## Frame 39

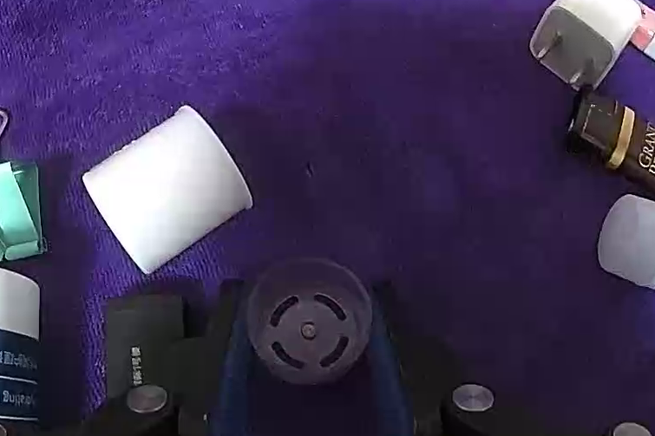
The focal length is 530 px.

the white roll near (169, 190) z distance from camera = 4.5 inches
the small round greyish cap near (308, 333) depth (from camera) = 4.5 inches
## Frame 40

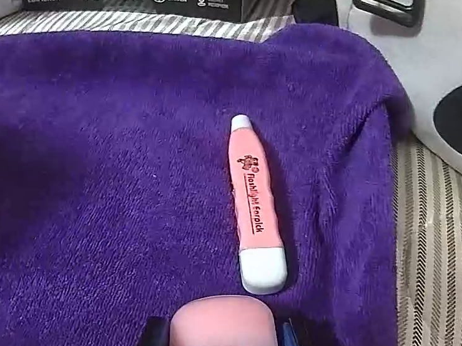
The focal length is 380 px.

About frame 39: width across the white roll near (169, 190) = 1.2 inches
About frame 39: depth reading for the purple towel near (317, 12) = 6.7 inches
